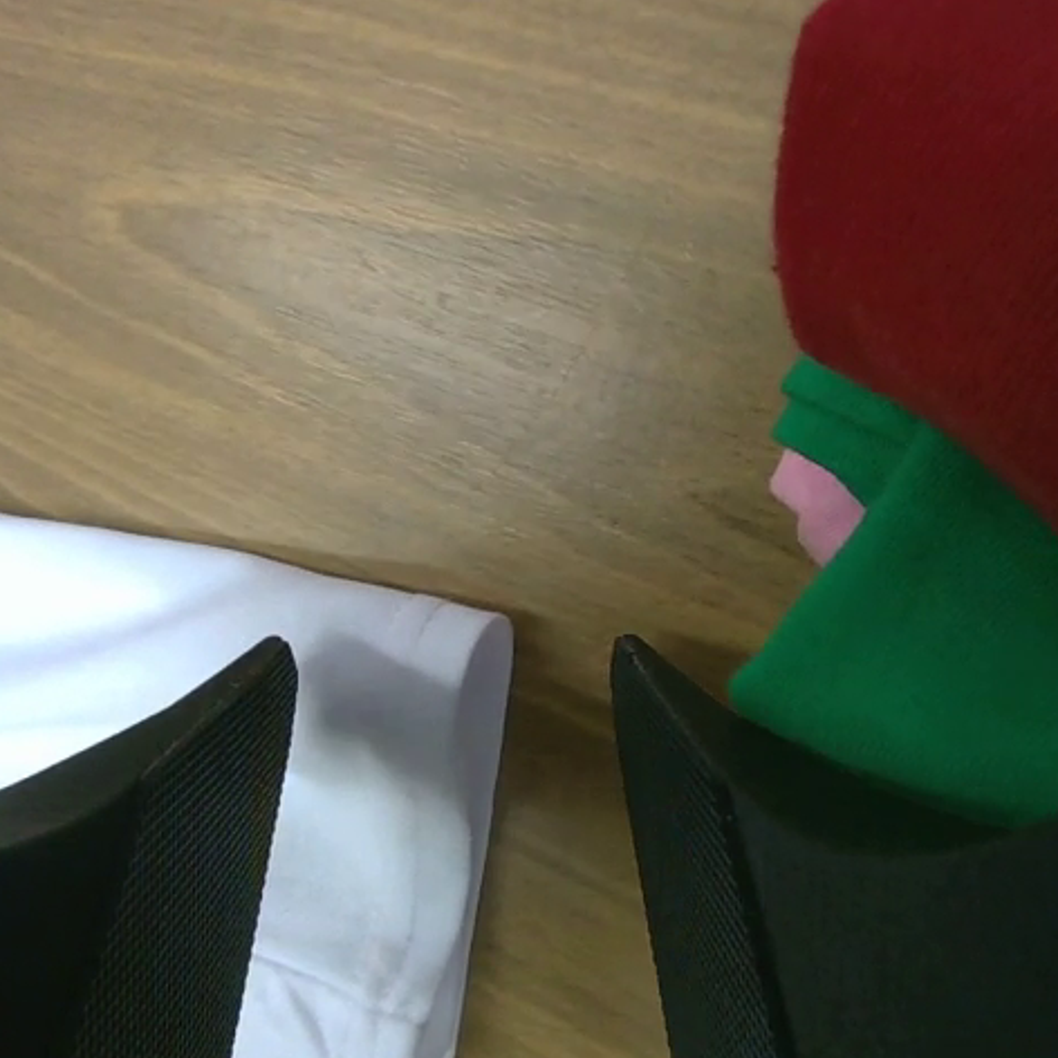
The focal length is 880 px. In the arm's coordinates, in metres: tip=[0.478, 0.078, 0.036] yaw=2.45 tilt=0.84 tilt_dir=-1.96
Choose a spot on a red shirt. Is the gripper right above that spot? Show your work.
Red shirt: pixel (996, 247)
Where the gripper would land: (475, 640)
Offset right in the picture ≈ 0.065 m
Offset up in the picture ≈ 0.045 m
Picture right, in the arm's axes = (cos(yaw), sin(yaw)) = (cos(2.45), sin(2.45)) = (-0.770, 0.638)
Picture up, in the arm's axes = (-sin(yaw), cos(yaw)) = (-0.638, -0.770)
Move = offset right * picture right + offset up * picture up = 0.065 * (-0.770, 0.638) + 0.045 * (-0.638, -0.770) = (-0.079, 0.007) m
Goal = tip + move = (0.478, 0.078) + (-0.079, 0.007) = (0.399, 0.085) m
Distance to move = sqrt((-0.079)^2 + 0.007^2) = 0.079 m
Lined up (within 0.02 m)? 0.079 >= 0.02, so no
